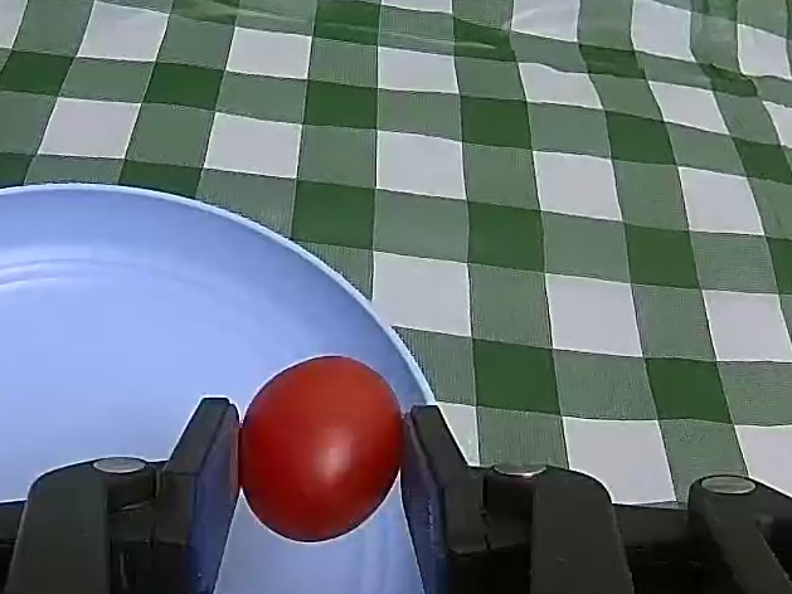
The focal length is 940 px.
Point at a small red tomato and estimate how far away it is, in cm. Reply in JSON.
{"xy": [321, 447], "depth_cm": 12.9}
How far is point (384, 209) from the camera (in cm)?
32.4
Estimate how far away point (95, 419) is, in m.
0.251
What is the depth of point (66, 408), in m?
0.252
